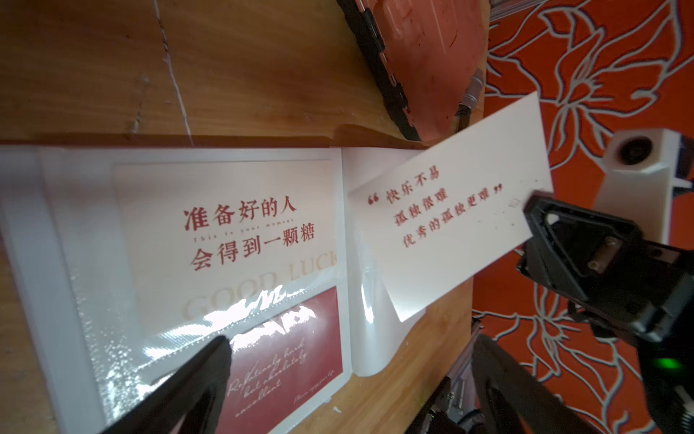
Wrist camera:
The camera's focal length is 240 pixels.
Seen from the camera, which direction should I sweep my arm to get from the white card at (439, 211) over to the red card at (287, 354): left or right? Return JSON.
Answer: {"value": "left"}
Would shifting the white card at (439, 211) to the left, in the camera's view, reduce its clearance from the red card at (287, 354)? Return JSON.
Answer: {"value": "yes"}
